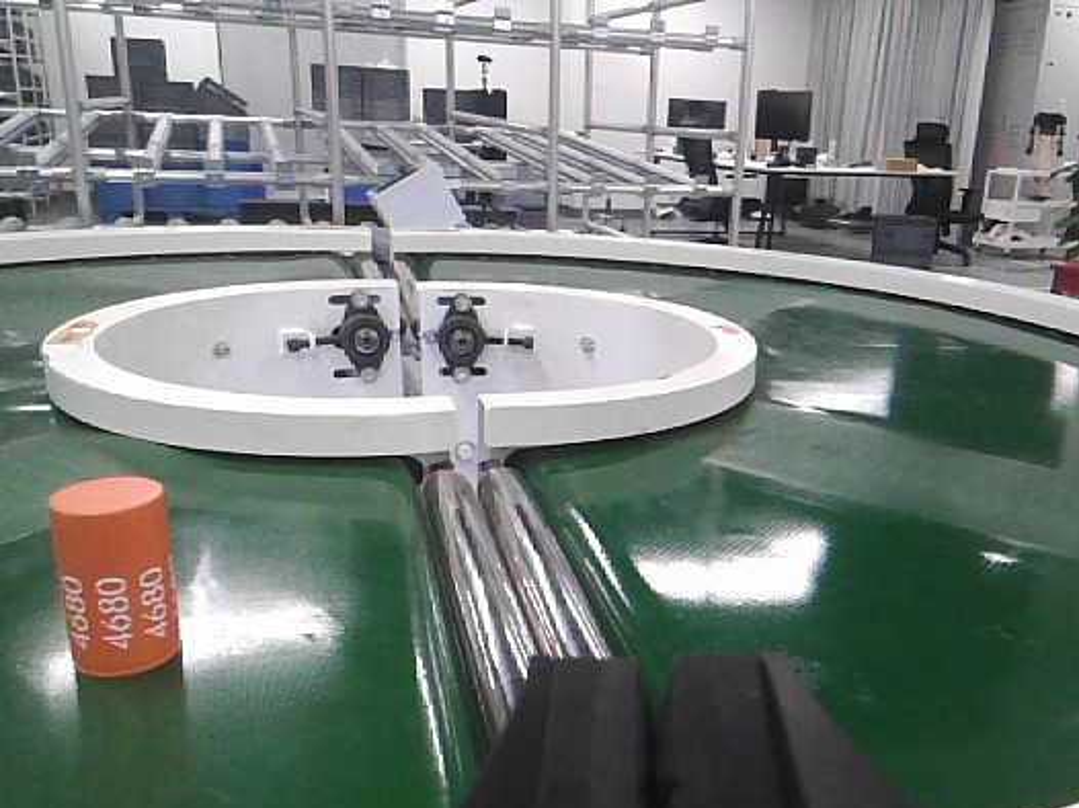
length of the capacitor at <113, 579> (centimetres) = 9
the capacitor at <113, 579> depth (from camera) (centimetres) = 43
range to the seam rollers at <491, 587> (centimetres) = 54
